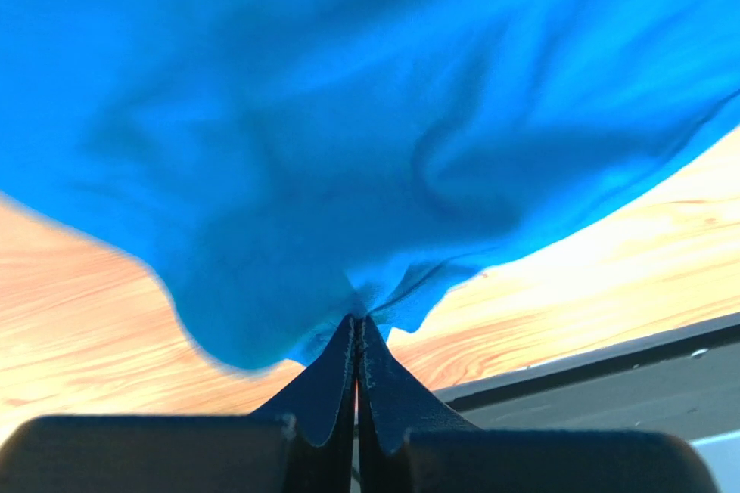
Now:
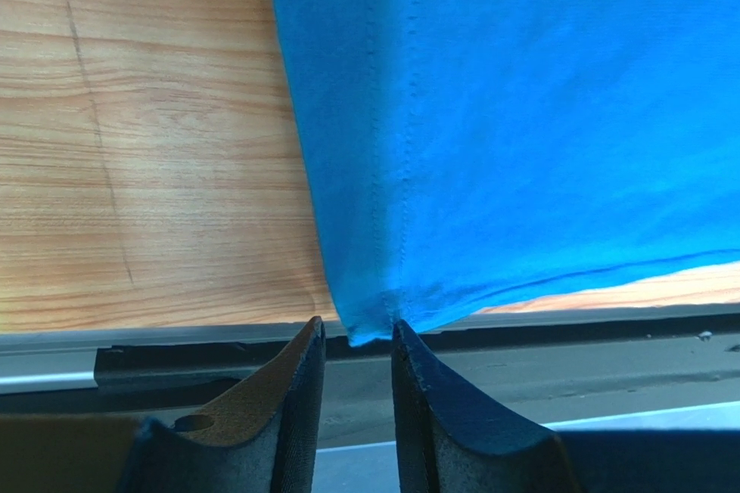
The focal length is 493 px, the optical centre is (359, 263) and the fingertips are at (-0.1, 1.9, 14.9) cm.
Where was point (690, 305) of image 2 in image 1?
[644, 337]
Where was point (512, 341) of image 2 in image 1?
[529, 389]
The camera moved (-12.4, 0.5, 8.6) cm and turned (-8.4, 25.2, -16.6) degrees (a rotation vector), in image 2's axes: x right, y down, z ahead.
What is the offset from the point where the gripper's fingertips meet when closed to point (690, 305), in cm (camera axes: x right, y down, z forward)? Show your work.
In image 1: (644, 337)
Lens distortion: small
Without the rotation = (644, 337) rotated by (8.4, -25.2, 16.6) degrees = (383, 298)
Disparity in x = 383 - 690 = -307 px
Pixels from centre = 383 - 359 = 24 px
Depth = (focal length * move right - pixels from centre * move ahead) / disparity = (493 * (-12.4) - 24 * 8.6) / (-307) = (-6113.2 - 206.4) / (-307) = -6319.6 / (-307) = 20.6 cm
Right of the camera ~ 14.0 cm
Down from the camera ~ 1.8 cm
From the fingertips = (right, down, depth) - fingertips = (14.0, 1.8, 20.6) - (-0.1, 1.9, 14.9) = (14.1, -0.1, 5.7) cm
If I closed now, would that point be between the fingertips? no
